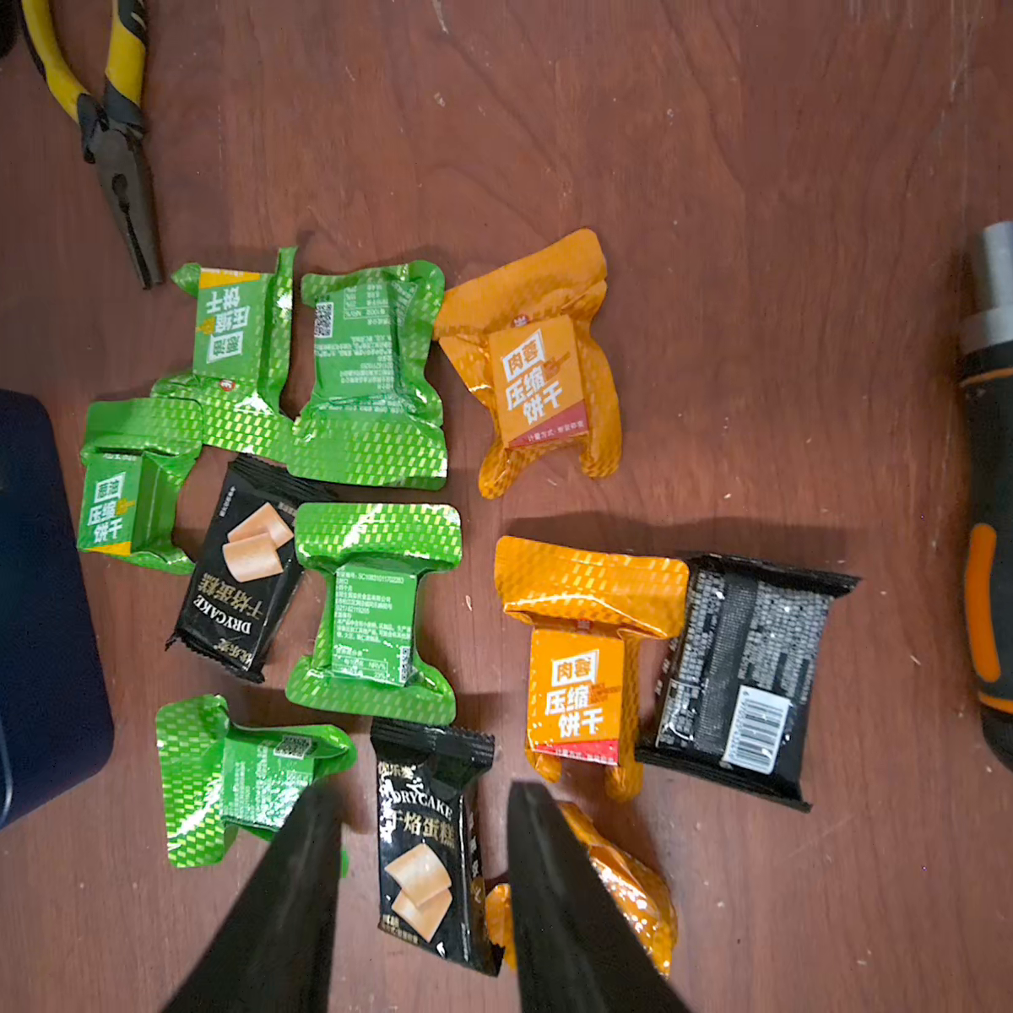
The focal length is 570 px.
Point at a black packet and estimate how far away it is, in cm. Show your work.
Position in the image: (738, 669)
Edges: (722, 783), (768, 563)
Size in the image = sqrt((768 - 722)^2 + (783 - 563)^2) = 225 px
Actual size ≈ 7.4 cm
Depth = focal length * actual size / size in the image = 570 * 7.4 / 225 = 18.7 cm
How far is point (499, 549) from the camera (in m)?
0.216
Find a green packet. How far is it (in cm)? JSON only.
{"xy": [372, 546], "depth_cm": 22.4}
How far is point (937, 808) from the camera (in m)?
0.188
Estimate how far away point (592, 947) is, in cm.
6.6
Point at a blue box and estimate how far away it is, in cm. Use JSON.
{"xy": [35, 680], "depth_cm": 24.4}
